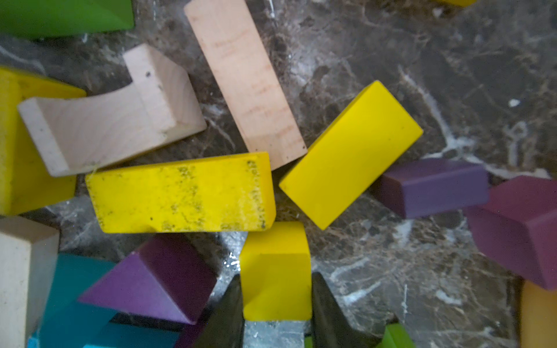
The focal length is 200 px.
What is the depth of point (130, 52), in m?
0.071
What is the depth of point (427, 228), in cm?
10.5
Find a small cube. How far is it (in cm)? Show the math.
Position in the image: (209, 195)
Opposite edges: (177, 161), (184, 231)
Size in pixels = sqrt((184 - 177)^2 + (231 - 161)^2) = 70 px
True size: about 3.0 cm
Distance from the camera = focal length * true size / size in pixels = 200 * 3.0 / 70 = 8.6 cm
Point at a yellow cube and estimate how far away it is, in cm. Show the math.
Position in the image: (374, 131)
Opposite edges: (325, 130), (374, 180)
Size in pixels = sqrt((374 - 325)^2 + (180 - 130)^2) = 70 px
True size: about 3.1 cm
Distance from the camera = focal length * true size / size in pixels = 200 * 3.1 / 70 = 8.9 cm
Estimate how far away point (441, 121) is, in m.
0.097
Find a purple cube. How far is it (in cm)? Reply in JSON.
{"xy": [428, 186], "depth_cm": 7.3}
